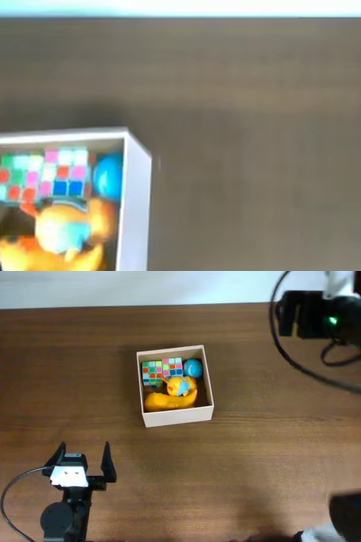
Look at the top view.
What's the range from the camera to pixel <60, 235>?
18.9 inches
What's the range from the camera to the container @ <131, 229>?
18.8 inches
What's the range from the camera to pixel <271, 239>?
20.1 inches
What's the range from the camera to pixel <223, 197>?
21.2 inches
What's the range from the camera to pixel <275, 258>?
19.8 inches
What's the range from the camera to pixel <243, 54>?
23.8 inches
Does the gap between the lens and pixel <351, 107> exceed 40 inches?
no
Distance from camera to pixel <240, 179>: does it exceed 50 inches?
no
